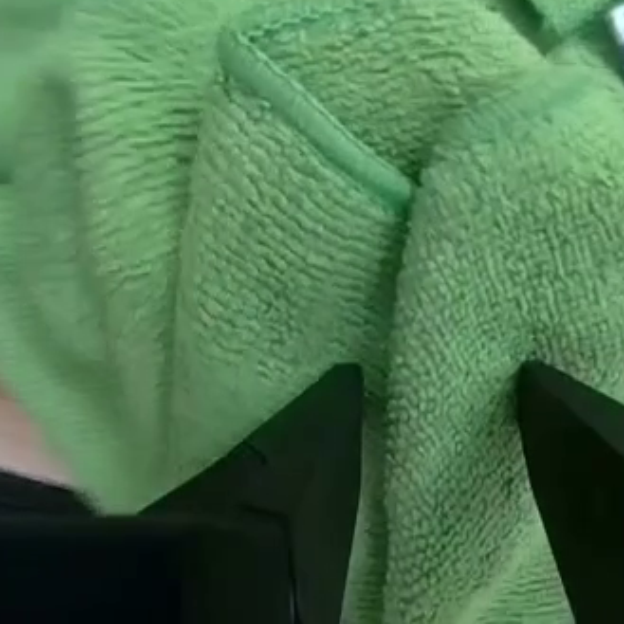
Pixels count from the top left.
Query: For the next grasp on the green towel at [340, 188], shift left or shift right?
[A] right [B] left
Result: B
